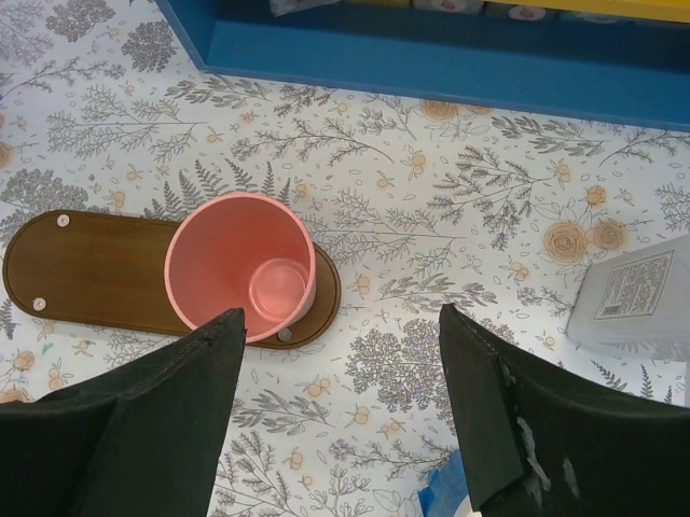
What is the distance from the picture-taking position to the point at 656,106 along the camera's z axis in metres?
0.400

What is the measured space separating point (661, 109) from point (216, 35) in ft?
1.457

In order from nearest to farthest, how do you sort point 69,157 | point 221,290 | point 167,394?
1. point 167,394
2. point 221,290
3. point 69,157

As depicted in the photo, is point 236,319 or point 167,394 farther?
point 236,319

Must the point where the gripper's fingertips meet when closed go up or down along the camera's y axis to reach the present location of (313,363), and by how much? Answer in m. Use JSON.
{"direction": "down", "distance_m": 0.071}

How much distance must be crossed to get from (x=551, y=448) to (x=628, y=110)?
0.444 metres

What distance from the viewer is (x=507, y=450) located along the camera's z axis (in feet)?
0.288

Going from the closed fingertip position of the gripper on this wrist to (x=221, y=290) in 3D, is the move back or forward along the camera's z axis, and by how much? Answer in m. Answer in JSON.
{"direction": "forward", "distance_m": 0.164}

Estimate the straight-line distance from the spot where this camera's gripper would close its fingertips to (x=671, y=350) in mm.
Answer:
248

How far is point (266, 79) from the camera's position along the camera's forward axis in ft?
1.415

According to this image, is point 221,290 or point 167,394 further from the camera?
point 221,290

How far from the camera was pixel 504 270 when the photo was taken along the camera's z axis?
0.389 m

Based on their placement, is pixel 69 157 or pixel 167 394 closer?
pixel 167 394

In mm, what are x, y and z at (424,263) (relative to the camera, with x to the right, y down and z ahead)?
(73, 0, 393)

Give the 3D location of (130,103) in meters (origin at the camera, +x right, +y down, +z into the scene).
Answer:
(-0.222, -0.165, 0.435)

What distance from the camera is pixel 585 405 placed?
65 millimetres

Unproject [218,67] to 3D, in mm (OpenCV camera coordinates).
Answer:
(-129, -199, 426)

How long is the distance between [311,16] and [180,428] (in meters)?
0.445

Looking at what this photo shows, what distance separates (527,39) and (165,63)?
1.220 ft

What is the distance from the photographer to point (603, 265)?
1.176 ft

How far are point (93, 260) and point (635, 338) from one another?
438mm

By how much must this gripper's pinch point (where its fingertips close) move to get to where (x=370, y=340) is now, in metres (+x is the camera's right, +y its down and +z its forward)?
(0.024, 0.051, 0.234)

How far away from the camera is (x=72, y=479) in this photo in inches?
2.33

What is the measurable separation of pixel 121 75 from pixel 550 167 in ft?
1.467

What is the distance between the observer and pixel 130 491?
0.072 metres

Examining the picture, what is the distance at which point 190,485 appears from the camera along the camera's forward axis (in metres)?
0.098

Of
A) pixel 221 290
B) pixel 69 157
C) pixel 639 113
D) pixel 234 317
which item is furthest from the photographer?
pixel 69 157
